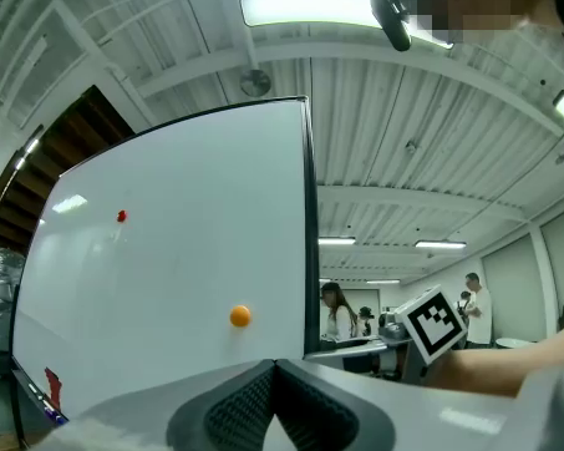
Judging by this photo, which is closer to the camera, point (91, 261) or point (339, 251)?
point (91, 261)

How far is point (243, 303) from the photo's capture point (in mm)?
250

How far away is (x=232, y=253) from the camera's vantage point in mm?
287

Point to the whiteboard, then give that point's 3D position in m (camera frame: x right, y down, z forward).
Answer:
(176, 252), at (-0.181, 0.042, 0.290)

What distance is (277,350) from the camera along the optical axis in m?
0.215

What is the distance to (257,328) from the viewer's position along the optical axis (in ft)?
0.763

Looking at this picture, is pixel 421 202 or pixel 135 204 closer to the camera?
pixel 135 204

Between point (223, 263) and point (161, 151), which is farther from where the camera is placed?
point (161, 151)

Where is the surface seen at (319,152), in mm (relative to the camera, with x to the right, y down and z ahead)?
(401, -786, 2000)

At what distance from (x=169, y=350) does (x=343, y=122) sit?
200.2 cm

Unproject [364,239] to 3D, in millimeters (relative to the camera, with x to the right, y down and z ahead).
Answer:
(1583, 243, 3496)

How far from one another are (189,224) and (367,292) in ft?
14.466

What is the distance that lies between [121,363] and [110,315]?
0.089 metres

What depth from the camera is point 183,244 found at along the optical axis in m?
0.298

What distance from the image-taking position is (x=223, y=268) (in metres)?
0.276

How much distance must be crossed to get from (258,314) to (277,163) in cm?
27.8

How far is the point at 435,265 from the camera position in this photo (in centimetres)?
350.7

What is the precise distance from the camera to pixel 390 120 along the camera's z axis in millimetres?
1581
